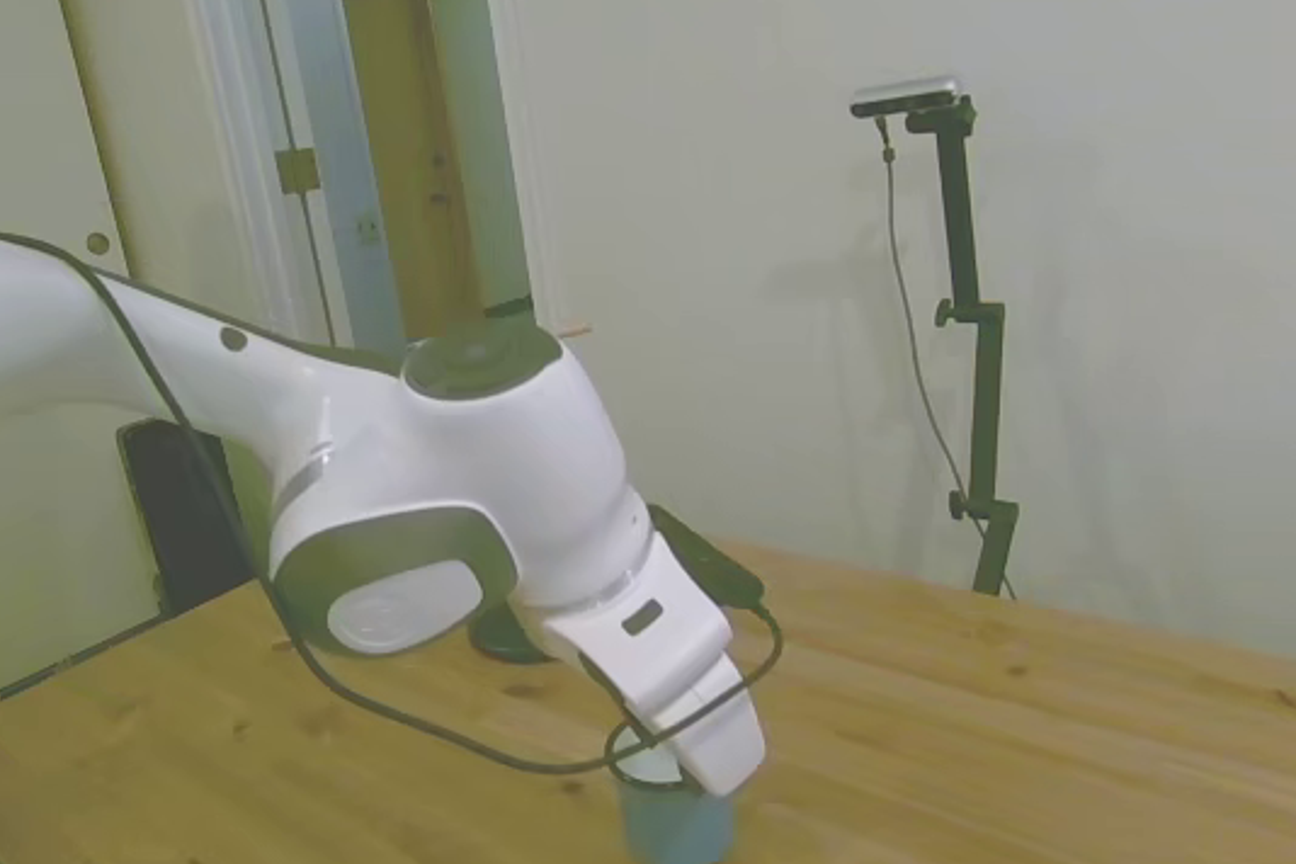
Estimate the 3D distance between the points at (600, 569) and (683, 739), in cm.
9.1
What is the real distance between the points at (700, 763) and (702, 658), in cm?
5.5
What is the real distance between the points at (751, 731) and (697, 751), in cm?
3.3
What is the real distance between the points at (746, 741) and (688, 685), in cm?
4.7
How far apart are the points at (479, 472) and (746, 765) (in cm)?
21.2
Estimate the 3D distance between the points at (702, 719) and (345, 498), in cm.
20.2
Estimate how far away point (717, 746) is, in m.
0.470
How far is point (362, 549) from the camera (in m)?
0.414
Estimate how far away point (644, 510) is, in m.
0.491
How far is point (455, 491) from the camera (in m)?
0.424
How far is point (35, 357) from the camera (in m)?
0.390
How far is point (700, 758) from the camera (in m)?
0.466
